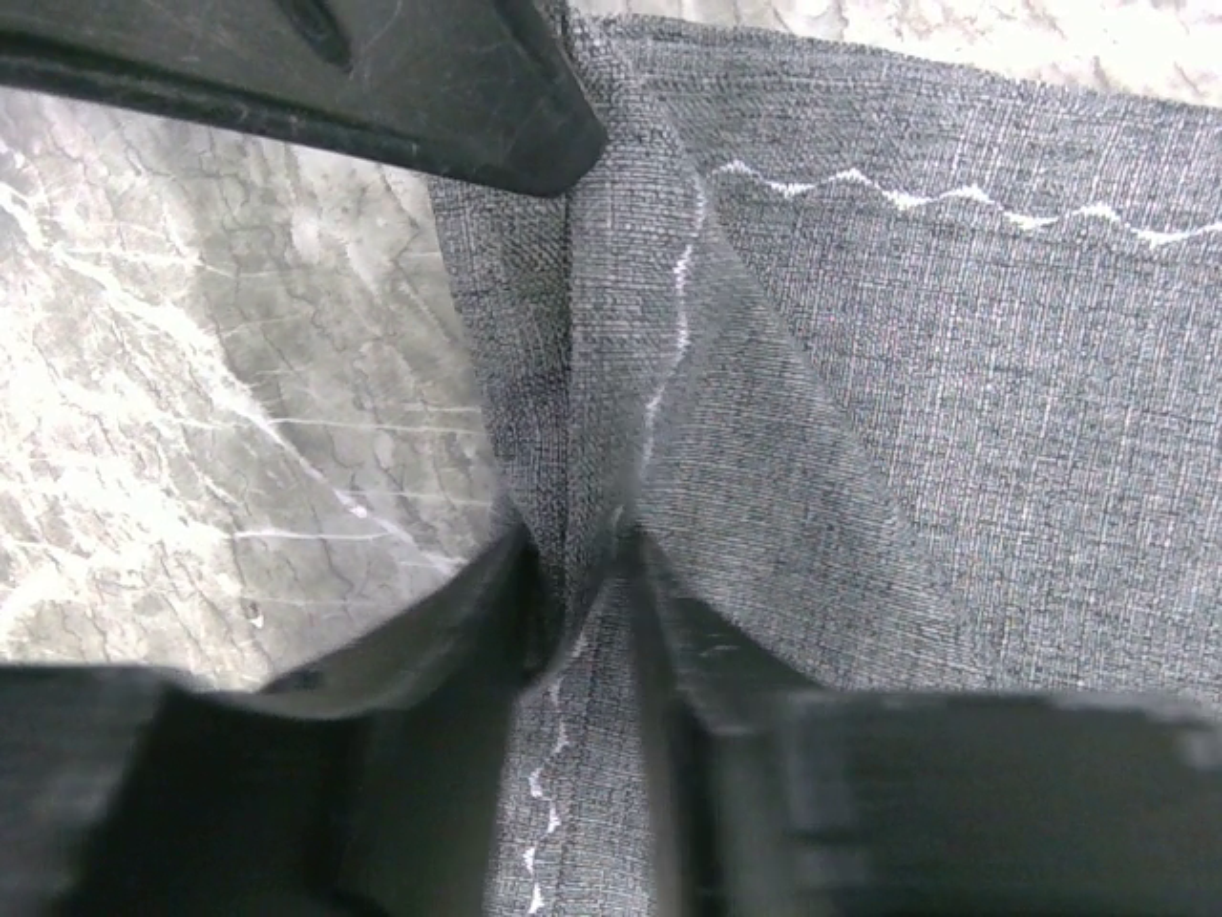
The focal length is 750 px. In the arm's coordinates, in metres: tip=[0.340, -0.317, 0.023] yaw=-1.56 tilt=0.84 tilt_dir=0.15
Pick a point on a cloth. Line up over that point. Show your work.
Cloth: pixel (867, 323)
Spot straight below the gripper: (580, 550)
Gap right in the picture ≈ 0.056 m
Gap up in the picture ≈ 0.046 m
Picture right, in the arm's axes = (cos(yaw), sin(yaw)) = (cos(-1.56), sin(-1.56)) = (0.011, -1.000)
Picture up, in the arm's axes = (-sin(yaw), cos(yaw)) = (1.000, 0.011)
Move = gap right × picture right + gap up × picture up = 0.056 × (0.011, -1.000) + 0.046 × (1.000, 0.011) = (0.047, -0.055) m
Goal = tip + move = (0.340, -0.317) + (0.047, -0.055) = (0.387, -0.372) m
Distance to move = √(0.047² + (-0.055)²) = 0.072 m
Already lined up (within 0.02 m)? 0.072 ≥ 0.02, so no
